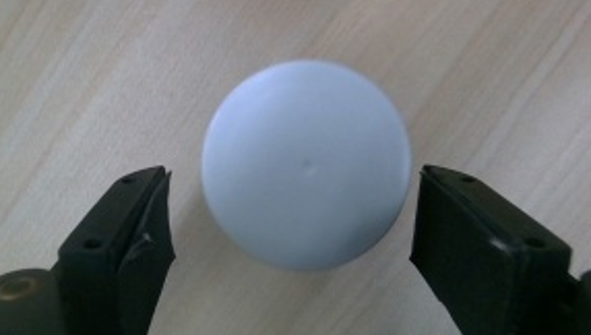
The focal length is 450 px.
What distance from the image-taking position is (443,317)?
0.152 m

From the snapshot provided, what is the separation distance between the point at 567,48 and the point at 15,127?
17.4 cm

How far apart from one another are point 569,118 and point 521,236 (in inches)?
3.84

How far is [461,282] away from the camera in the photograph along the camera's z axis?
0.282 feet

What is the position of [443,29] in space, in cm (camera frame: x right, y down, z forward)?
(4.5, -4.3, 14.5)

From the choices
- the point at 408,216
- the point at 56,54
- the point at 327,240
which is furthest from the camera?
the point at 408,216

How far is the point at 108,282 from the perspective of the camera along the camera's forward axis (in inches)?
2.60

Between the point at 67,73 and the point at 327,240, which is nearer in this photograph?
the point at 327,240

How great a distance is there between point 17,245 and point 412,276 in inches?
4.93

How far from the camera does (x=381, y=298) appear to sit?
14.9 centimetres

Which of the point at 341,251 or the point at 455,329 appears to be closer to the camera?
the point at 341,251

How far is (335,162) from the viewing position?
0.102m

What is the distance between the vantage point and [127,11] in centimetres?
13.0

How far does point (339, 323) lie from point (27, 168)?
11.0 cm

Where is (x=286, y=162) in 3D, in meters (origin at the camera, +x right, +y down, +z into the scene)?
(-0.002, -0.001, 0.101)

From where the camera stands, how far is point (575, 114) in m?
0.153

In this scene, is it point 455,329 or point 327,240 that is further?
point 455,329

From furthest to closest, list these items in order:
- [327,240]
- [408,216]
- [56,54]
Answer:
[408,216], [56,54], [327,240]

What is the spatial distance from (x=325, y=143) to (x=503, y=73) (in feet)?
0.260

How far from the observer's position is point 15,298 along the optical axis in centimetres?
6.0

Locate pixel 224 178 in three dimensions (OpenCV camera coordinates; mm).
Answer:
(-16, 3, 100)

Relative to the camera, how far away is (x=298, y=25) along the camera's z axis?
0.138m

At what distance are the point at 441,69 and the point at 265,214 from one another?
0.261 ft
